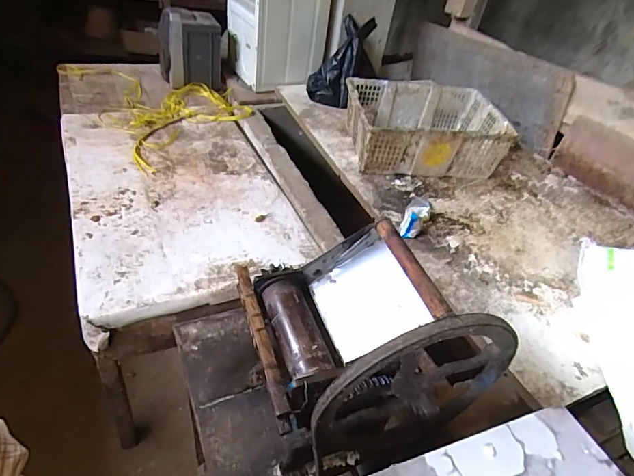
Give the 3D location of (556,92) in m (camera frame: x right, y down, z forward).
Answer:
(0.812, -0.494, 1.427)

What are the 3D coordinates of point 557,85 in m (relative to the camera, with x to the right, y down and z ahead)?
(0.804, -0.513, 1.409)

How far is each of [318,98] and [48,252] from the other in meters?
1.245

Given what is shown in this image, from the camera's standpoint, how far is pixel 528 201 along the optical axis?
1.268 meters

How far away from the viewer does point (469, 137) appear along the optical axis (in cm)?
121.2

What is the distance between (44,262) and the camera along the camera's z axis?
1611mm

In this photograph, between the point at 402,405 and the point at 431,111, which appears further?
the point at 431,111

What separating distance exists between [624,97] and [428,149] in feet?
2.020

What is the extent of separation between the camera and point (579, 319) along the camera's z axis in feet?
2.981

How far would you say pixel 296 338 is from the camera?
51.5cm

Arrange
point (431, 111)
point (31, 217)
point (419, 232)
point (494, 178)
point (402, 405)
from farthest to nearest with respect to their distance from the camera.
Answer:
point (31, 217)
point (431, 111)
point (494, 178)
point (419, 232)
point (402, 405)

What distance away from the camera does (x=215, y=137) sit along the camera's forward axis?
1.382 m

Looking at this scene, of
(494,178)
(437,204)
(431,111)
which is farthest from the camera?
(431,111)

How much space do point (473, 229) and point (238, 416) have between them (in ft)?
2.565

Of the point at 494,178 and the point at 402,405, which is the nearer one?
the point at 402,405

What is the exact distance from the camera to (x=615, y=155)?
4.330 feet

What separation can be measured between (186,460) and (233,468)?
0.665 m

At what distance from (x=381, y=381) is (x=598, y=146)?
1.284 meters

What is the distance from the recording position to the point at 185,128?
140.0 centimetres

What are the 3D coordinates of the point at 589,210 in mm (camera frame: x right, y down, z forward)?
(826, -84, 1277)

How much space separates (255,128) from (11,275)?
1091mm

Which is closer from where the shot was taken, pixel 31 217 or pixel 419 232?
pixel 419 232

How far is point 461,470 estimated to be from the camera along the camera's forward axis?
43.4 centimetres
